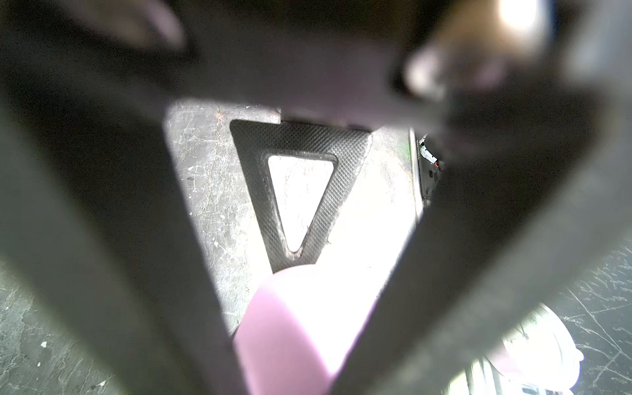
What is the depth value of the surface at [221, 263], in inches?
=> Its depth is about 11.3 in.
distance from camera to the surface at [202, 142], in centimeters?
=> The surface at [202, 142] sits about 38.6 cm away.
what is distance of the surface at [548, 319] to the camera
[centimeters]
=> Maybe 25.6 cm.
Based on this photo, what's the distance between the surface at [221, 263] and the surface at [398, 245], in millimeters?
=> About 245 mm apart.
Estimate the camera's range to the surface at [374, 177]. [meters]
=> About 0.378 m from the camera.
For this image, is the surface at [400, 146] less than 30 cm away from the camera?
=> no
